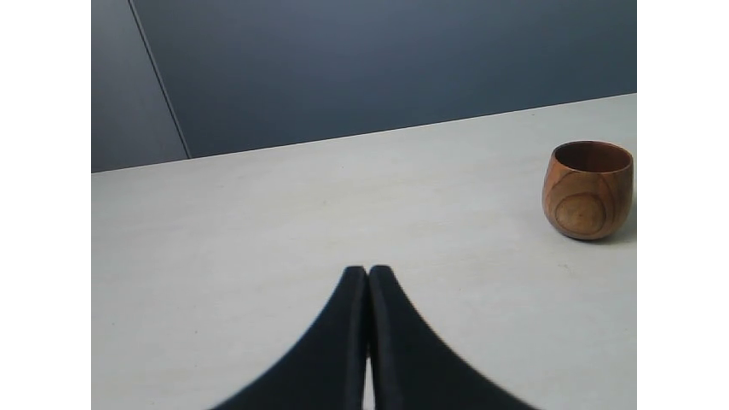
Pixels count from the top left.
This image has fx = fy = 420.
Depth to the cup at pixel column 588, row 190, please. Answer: Its depth is about 36.4cm.
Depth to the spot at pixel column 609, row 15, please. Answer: About 83.3cm.
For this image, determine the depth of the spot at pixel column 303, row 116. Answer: Maybe 92.2cm.
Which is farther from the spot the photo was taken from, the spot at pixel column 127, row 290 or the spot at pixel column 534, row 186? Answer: The spot at pixel column 534, row 186, by depth.
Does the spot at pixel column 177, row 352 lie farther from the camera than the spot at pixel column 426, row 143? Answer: no
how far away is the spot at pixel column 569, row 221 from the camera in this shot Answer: Depth: 38.8cm.
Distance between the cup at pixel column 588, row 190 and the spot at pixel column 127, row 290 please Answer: I get 44.0cm.
